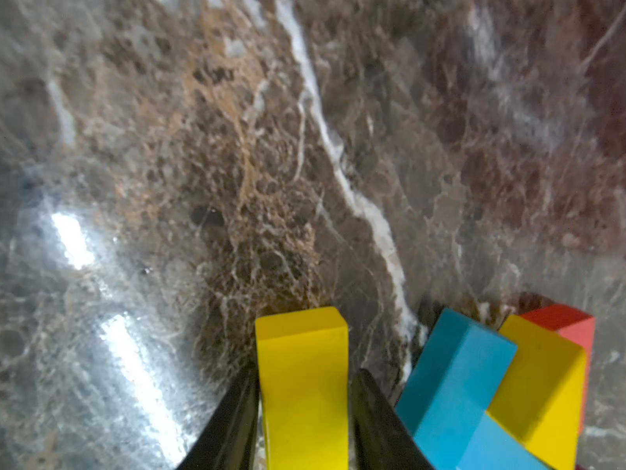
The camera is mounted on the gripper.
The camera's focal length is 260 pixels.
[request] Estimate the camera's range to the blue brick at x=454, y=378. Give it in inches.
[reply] about 4.1 inches
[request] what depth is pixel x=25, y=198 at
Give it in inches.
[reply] about 2.7 inches
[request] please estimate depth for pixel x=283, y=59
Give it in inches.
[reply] about 3.2 inches
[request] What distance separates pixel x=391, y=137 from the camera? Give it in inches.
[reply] about 3.8 inches
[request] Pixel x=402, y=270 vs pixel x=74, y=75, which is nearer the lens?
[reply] pixel x=74, y=75
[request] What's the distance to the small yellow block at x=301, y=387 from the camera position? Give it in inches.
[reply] about 3.3 inches
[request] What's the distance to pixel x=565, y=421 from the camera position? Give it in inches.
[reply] about 4.2 inches
